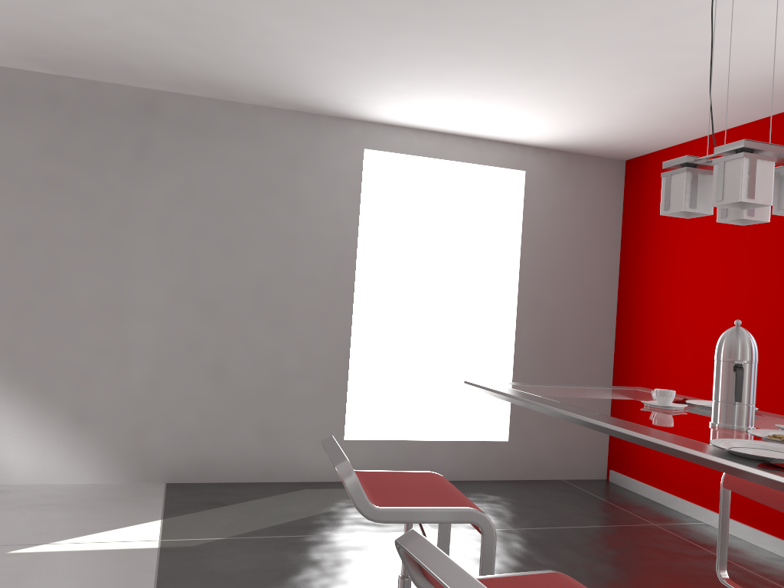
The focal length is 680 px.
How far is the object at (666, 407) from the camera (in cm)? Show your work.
Edge pixels: (639, 400), (687, 406)
Actual span ≈ 15.3 cm
Span in the image = √((687 − 639)² + (406 − 400)²) = 48 px
Distance = focal length × actual span / span in the image = 680 × 15.3 / 48 = 216.8 cm
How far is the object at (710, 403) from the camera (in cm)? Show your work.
Edge pixels: (685, 401), (758, 409)
Actual span ≈ 23.7 cm
Span in the image = √((758 − 685)² + (409 − 401)²) = 73 px
Distance = focal length × actual span / span in the image = 680 × 23.7 / 73 = 220.8 cm
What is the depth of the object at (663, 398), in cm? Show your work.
Edge pixels: (651, 393), (675, 393)
Actual span ≈ 7.7 cm
Span in the image = 675 − 651 = 24 px
Distance = focal length × actual span / span in the image = 680 × 7.7 / 24 = 218.2 cm
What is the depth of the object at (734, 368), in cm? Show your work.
Edge pixels: (738, 319), (732, 429)
Actual span ≈ 29.1 cm
Span in the image = √((738 − 732)² + (429 − 319)²) = 110 px
Distance = focal length × actual span / span in the image = 680 × 29.1 / 110 = 179.9 cm
